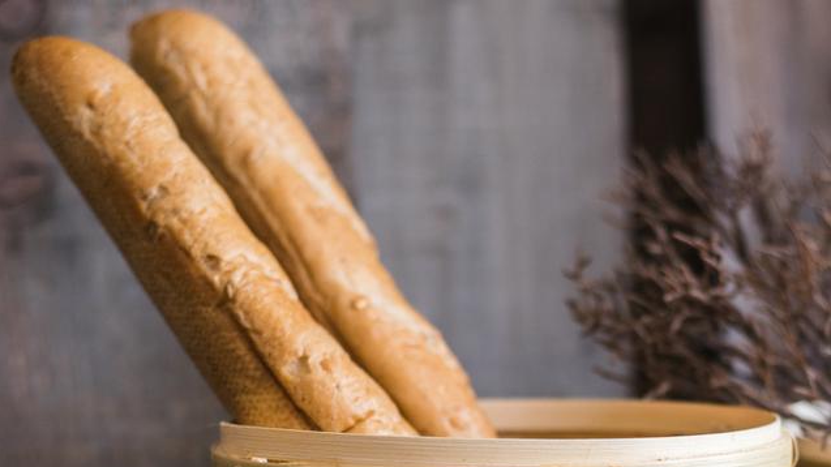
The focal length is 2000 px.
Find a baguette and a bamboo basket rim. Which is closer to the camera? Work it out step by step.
Baguette: pixel (303, 214), depth ~ 84.4 cm
Bamboo basket rim: pixel (517, 458), depth ~ 72.8 cm
Depths: 72.8 < 84.4
Answer: bamboo basket rim
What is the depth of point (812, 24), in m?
1.123
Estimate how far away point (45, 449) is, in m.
1.060
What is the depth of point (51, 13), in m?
1.030
